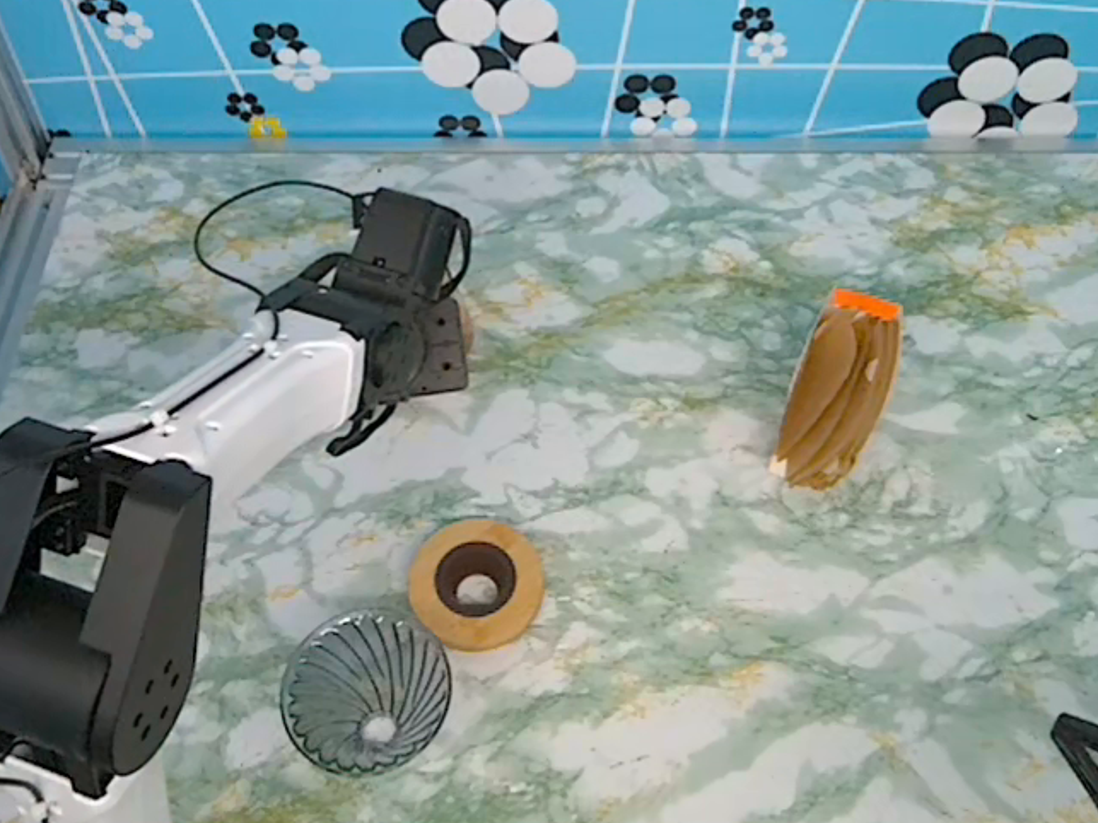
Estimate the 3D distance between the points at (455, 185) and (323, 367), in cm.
56.8
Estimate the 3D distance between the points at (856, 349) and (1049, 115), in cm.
43.8
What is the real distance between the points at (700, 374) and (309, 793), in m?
0.446
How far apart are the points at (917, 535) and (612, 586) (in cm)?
24.1
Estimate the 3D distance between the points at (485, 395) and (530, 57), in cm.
34.2
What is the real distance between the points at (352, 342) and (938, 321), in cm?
61.1
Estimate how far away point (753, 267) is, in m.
1.140
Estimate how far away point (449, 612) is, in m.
0.901
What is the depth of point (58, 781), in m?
0.525
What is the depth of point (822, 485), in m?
0.985
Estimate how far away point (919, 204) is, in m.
1.185
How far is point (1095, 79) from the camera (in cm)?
120.3
